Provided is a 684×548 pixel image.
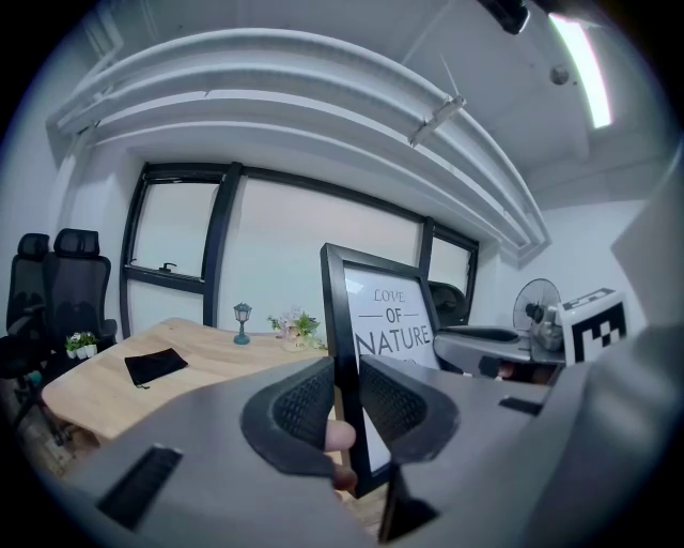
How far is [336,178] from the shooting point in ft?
3.40

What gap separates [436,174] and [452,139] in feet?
1.20

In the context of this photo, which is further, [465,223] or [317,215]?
[465,223]

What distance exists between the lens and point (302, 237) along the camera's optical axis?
3.719 feet

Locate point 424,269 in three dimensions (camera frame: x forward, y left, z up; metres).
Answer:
(1.381, -0.724, 0.051)

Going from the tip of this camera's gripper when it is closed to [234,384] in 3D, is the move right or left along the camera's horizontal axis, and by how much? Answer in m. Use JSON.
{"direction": "left", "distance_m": 0.062}

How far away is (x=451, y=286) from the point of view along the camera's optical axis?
61.4 centimetres

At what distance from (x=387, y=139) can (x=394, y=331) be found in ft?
3.81

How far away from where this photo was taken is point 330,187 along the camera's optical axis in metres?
1.12

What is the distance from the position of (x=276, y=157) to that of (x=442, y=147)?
104.4 centimetres

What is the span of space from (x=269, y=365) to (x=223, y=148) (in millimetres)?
1254

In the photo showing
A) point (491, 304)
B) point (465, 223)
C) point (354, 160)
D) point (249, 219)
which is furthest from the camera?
point (491, 304)

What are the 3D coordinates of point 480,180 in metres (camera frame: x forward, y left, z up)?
(0.899, -1.021, 0.717)

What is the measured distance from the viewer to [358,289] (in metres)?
0.14

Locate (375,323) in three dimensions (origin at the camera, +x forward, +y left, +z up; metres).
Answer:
(0.132, -0.025, -0.042)

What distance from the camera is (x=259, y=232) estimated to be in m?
1.04

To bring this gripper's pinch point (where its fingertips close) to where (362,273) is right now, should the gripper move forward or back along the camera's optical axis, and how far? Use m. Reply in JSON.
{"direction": "forward", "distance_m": 0.032}

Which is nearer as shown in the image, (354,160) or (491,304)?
(354,160)

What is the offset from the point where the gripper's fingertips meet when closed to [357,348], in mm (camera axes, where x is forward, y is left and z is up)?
(8, -1, -4)

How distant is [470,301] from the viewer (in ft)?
5.31

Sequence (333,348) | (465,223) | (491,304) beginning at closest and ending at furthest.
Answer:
(333,348), (465,223), (491,304)

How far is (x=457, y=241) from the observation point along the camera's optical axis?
59.55 inches

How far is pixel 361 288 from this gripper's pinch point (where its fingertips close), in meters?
0.05

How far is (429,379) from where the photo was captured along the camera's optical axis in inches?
2.63

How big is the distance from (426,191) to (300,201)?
0.95 meters

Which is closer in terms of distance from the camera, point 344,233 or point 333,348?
point 333,348

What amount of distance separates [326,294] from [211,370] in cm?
58.1
